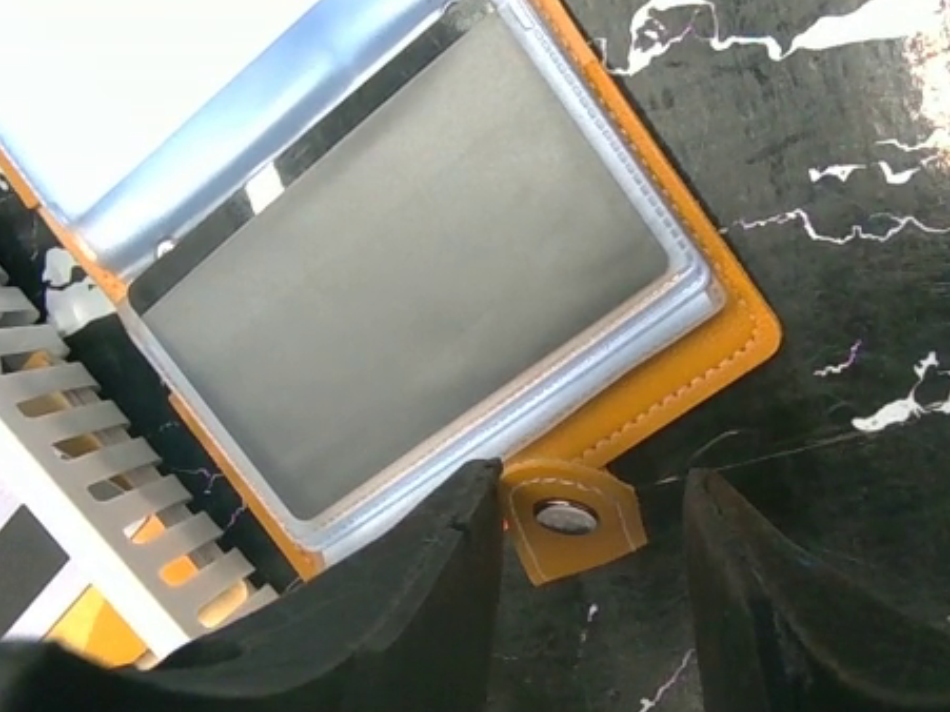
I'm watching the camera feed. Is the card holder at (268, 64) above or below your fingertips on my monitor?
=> Above.
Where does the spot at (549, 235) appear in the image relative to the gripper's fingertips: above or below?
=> Above.
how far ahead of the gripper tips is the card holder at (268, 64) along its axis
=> Roughly 2.3in.
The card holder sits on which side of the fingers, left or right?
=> Left.
